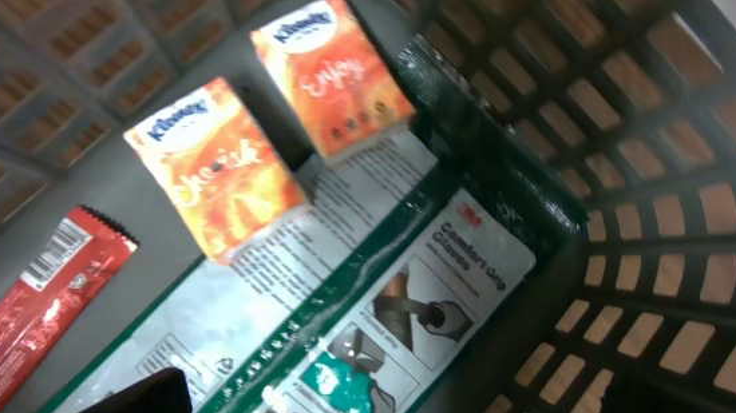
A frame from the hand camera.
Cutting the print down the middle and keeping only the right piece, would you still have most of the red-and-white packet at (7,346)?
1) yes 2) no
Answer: 2)
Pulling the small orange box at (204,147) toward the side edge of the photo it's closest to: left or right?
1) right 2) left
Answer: 2)
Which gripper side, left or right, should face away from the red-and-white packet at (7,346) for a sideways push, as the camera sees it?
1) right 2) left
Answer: 1)
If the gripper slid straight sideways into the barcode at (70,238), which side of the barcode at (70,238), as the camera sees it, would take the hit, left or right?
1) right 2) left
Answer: 1)
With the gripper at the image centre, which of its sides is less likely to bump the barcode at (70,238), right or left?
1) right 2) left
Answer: 1)
